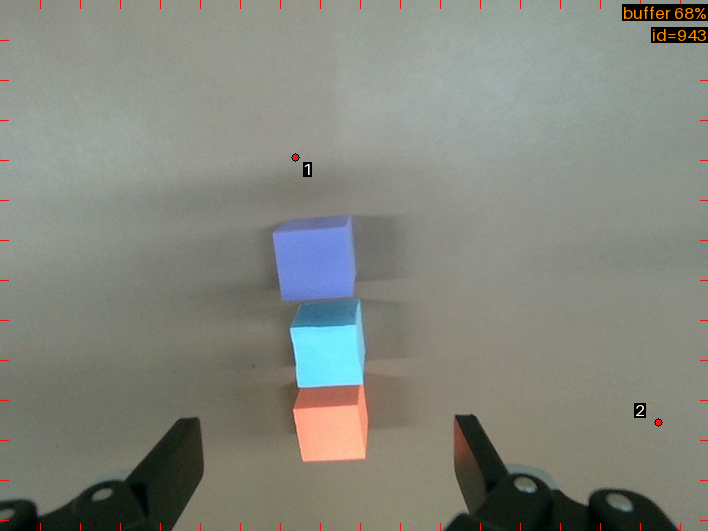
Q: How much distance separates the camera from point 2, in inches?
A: 17.4
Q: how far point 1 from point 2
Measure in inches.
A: 18.0
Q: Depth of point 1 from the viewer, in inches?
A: 15.2
